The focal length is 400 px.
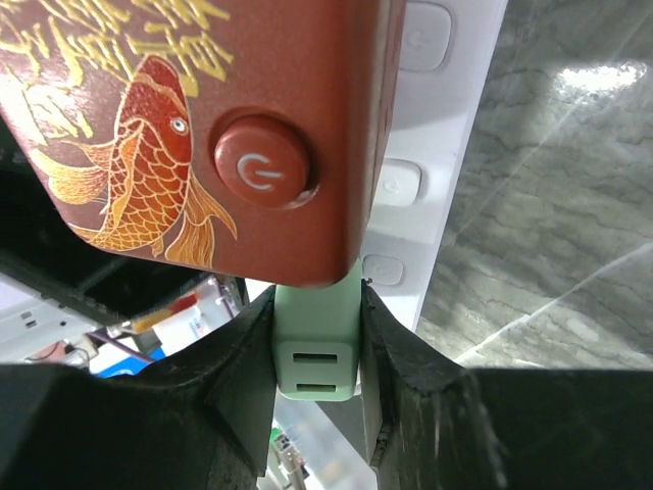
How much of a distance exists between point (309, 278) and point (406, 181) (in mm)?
103

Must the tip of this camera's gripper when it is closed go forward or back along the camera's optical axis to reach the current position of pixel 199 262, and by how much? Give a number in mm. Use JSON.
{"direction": "back", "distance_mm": 68}

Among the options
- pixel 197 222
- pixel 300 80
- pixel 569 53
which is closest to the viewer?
pixel 300 80

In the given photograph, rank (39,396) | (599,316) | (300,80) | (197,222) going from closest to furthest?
1. (39,396)
2. (300,80)
3. (197,222)
4. (599,316)

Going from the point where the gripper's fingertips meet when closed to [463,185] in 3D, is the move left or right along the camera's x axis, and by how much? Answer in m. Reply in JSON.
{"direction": "right", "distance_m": 0.052}

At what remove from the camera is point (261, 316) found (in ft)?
0.368

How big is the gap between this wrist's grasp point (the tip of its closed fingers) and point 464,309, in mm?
70

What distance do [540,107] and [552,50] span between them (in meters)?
0.015

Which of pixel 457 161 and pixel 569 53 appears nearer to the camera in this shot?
pixel 569 53

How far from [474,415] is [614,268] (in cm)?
10.8

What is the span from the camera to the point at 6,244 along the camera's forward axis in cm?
10.0

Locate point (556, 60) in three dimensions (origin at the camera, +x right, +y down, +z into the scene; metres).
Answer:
(0.057, -0.047, 0.102)

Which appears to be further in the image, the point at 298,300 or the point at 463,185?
the point at 463,185

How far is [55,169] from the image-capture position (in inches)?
2.85

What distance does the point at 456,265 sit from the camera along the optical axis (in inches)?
6.65

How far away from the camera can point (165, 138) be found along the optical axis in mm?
65

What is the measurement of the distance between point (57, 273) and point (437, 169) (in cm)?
12.9

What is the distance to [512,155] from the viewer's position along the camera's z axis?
0.125m

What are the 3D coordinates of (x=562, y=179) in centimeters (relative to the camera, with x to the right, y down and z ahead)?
(6.6, -1.9, 11.5)

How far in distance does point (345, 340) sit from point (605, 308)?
0.088 meters

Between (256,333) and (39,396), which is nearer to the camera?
(39,396)

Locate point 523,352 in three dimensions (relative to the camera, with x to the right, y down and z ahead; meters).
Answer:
(0.077, 0.044, 0.161)

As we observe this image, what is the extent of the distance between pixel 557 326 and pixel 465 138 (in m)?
0.074

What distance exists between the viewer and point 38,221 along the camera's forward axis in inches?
4.23

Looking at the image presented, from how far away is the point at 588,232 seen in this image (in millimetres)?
116

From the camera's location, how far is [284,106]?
5.6 centimetres

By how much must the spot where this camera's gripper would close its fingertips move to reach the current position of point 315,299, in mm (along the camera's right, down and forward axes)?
(0, -1, -26)
